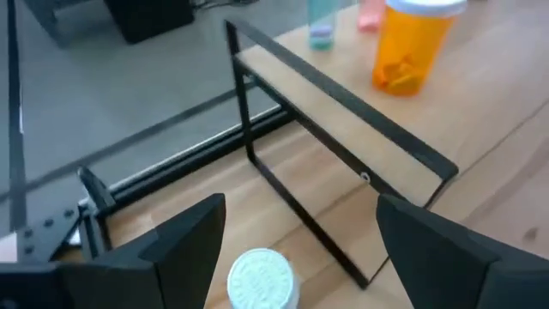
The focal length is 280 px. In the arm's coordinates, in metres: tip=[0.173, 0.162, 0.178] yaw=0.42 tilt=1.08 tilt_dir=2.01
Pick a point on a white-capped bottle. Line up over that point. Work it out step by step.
White-capped bottle: pixel (261, 279)
Spot straight below the gripper: (298, 277)
Gap right in the picture ≈ -0.022 m
Gap up in the picture ≈ -0.001 m
Picture right, in the arm's axes = (cos(yaw), sin(yaw)) = (cos(0.42), sin(0.42)) = (0.913, 0.408)
Picture up, in the arm's axes = (-sin(yaw), cos(yaw)) = (-0.408, 0.913)
Move = gap right × picture right + gap up × picture up = -0.022 × (0.913, 0.408) + (-0.001) × (-0.408, 0.913) = (-0.020, -0.010) m
Target = tip + move = (0.173, 0.162) + (-0.020, -0.010) = (0.153, 0.152) m
Distance to move = √((-0.020)² + (-0.010)²) = 0.022 m
Already lined up (within 0.02 m)? 0.022 ≥ 0.02, so no
